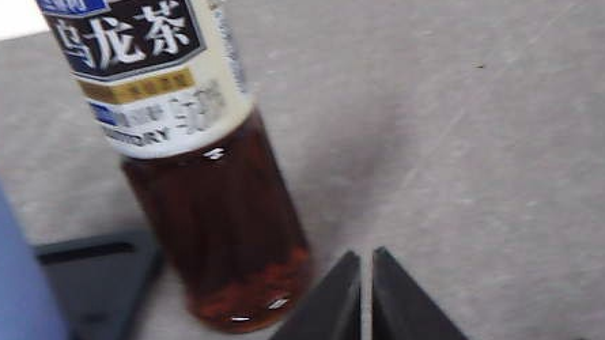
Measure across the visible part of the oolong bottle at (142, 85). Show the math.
Real span ≈ 5.9 cm
Opposite edges: (91, 111), (231, 41)
Apparent span = √((231 - 91)² + (111 - 41)²) = 157 px
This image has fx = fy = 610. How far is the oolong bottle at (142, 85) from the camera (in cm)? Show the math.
Distance from the camera = focal length × real span / apparent span = 610 × 5.9 / 157 = 22.9 cm
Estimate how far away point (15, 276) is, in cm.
24.5
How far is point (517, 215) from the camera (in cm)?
30.6
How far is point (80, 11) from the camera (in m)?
0.21
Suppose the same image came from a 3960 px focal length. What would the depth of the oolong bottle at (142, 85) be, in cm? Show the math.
Distance from the camera = focal length × real span / apparent span = 3960 × 5.9 / 157 = 148.8 cm
